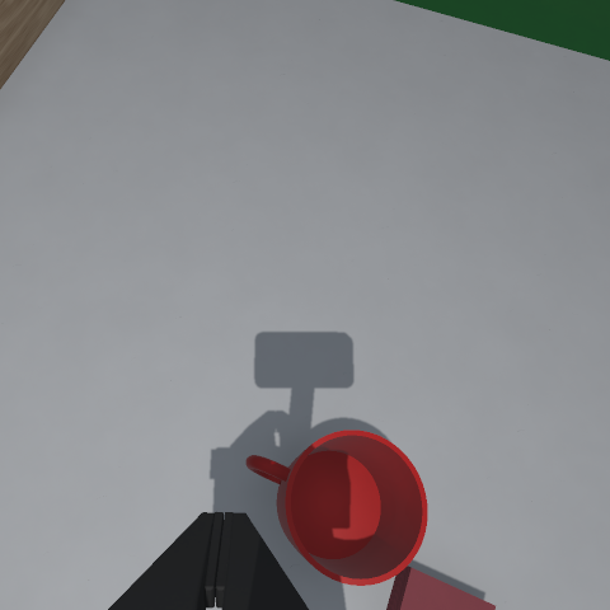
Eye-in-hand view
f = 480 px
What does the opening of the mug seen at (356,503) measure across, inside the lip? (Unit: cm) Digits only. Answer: 9.0
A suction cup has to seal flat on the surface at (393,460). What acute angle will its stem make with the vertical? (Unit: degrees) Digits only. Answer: 89
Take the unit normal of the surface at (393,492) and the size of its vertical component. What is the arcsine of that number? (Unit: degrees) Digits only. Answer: 1
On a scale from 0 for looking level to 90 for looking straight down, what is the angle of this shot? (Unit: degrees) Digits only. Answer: 67
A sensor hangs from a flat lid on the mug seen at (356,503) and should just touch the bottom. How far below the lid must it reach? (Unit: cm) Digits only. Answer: 10.1
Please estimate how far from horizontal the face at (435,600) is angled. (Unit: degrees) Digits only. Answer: 0
